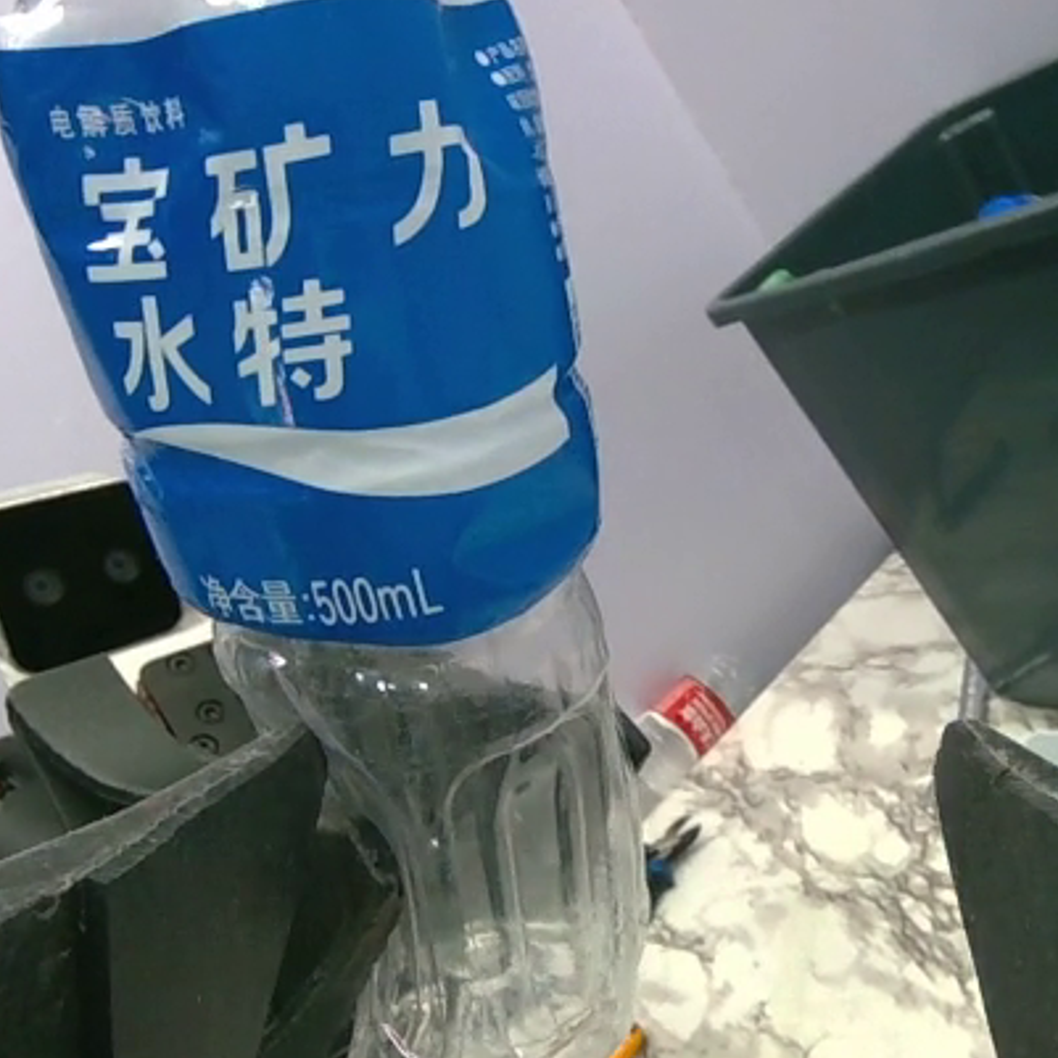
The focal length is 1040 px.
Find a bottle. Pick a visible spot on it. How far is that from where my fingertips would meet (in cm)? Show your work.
Where the fingertips would meet: pixel (629, 750), depth ≈ 14.9 cm
Bottle: pixel (307, 262), depth ≈ 10.5 cm
Ahead = object depth - fingertip depth = 10.5 - 14.9 = -4.4 cm
Right of the fingertips ≈ -3.1 cm
Down from the fingertips ≈ -5.5 cm
Total distance = √(ahead² + right² + down²) = √((-4.4)² + (-3.1)² + (-5.5)²) = 7.7 cm
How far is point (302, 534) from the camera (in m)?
0.117
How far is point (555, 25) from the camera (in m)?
0.823
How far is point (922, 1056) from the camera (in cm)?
54.5
